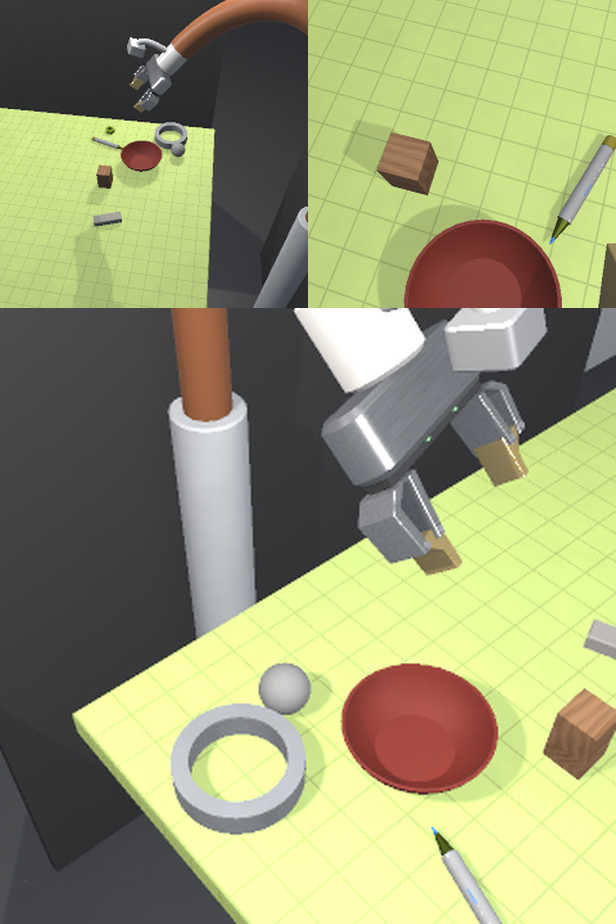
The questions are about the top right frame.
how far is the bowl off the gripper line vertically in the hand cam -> Down 167 mm.
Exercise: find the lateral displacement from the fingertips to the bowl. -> Right 10 mm.
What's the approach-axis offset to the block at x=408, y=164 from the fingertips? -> 200 mm.
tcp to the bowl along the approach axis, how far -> 169 mm.
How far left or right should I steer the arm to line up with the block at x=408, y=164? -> Left 51 mm.
